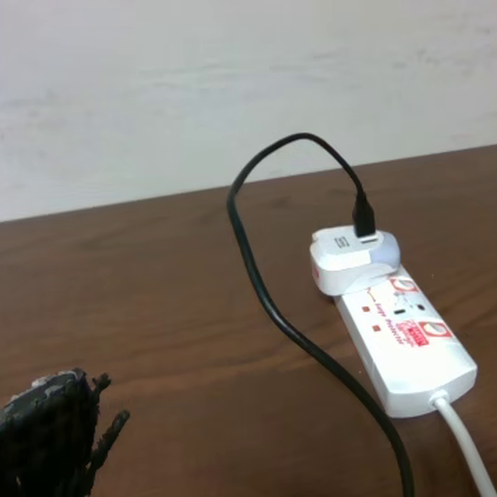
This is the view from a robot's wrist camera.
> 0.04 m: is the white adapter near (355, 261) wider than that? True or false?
true
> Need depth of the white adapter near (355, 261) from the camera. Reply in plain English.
Seen from the camera, the white adapter near (355, 261) lies at a depth of 34.1 cm.
